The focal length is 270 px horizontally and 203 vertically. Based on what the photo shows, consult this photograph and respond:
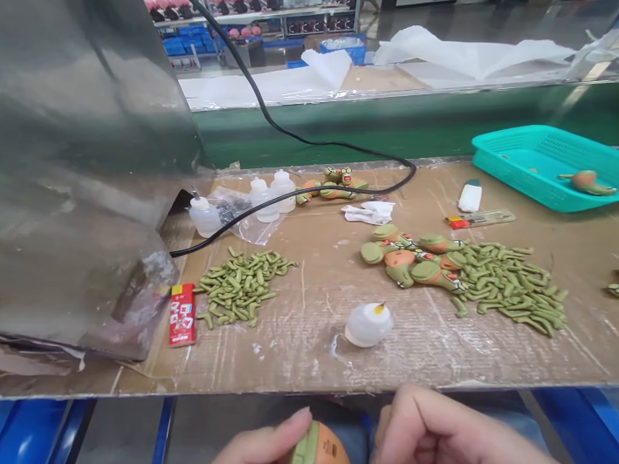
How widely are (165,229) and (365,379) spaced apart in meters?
0.355

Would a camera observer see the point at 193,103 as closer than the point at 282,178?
No

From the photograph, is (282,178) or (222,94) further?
(222,94)

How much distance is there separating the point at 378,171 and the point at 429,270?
0.857ft

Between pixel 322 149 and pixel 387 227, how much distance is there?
0.993ft

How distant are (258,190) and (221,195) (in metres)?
0.110

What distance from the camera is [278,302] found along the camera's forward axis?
31.5 centimetres

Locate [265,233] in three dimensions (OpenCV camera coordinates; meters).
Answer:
(-0.064, 0.002, 0.387)

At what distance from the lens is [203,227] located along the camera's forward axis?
1.196 feet

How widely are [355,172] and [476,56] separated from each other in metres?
0.767

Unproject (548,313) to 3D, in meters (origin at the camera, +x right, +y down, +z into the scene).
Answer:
(0.240, 0.108, 0.311)

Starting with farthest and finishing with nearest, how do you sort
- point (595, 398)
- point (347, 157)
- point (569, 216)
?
point (347, 157), point (569, 216), point (595, 398)

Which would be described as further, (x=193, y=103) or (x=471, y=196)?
(x=193, y=103)

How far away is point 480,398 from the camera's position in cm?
41.6

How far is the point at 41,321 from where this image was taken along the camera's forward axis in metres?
0.160

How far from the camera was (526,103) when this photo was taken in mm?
922

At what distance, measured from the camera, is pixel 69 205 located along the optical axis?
6.97 inches

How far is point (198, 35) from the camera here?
3972mm

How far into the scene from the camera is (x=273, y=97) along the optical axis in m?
0.765

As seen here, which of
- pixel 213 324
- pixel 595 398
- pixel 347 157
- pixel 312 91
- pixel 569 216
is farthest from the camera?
pixel 312 91

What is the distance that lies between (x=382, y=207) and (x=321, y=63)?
2.547ft

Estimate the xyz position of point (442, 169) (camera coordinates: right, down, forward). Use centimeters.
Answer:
(22.7, -14.7, 49.5)

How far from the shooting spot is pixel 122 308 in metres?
0.233
